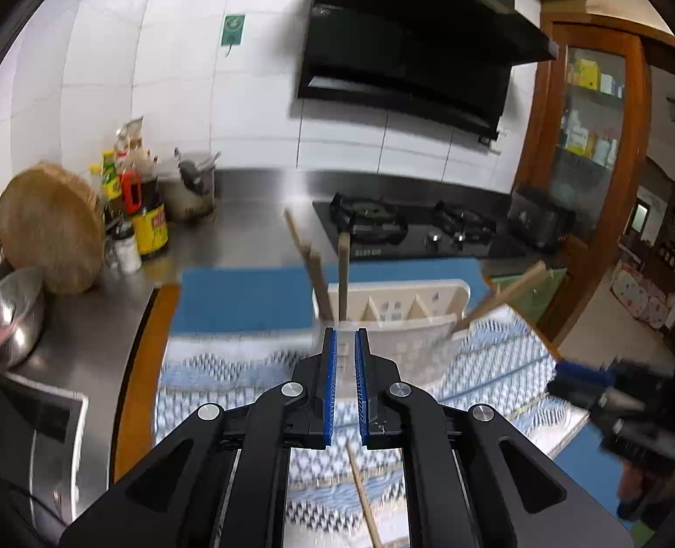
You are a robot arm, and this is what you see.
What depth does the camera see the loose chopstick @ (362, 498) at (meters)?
0.215m or so.
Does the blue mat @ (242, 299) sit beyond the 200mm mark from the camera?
Yes
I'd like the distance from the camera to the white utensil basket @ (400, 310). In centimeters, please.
It's 32.7cm away.
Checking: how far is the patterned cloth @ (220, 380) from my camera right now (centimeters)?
Its depth is about 32.0cm.
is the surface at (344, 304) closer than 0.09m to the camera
No
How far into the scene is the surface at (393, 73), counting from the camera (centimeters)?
About 74.2cm from the camera.
